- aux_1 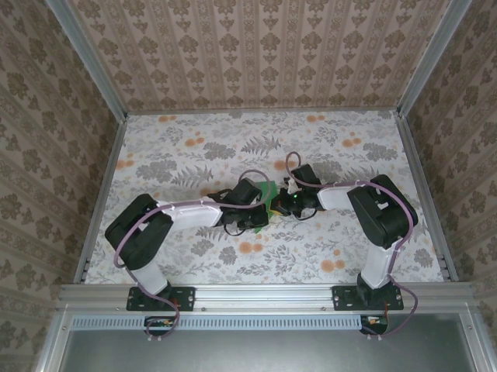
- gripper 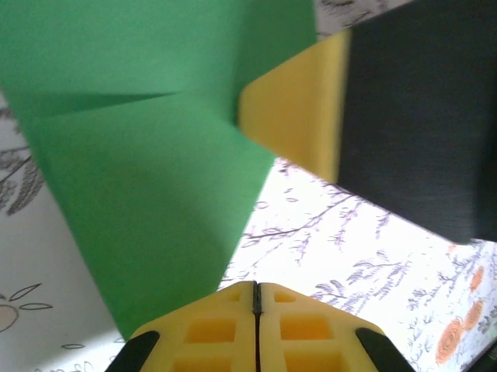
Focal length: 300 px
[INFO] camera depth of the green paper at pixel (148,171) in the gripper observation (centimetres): 9
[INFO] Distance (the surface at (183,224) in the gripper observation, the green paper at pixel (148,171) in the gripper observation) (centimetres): 2
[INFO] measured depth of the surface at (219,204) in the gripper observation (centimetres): 10
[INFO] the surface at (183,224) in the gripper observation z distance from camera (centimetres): 10
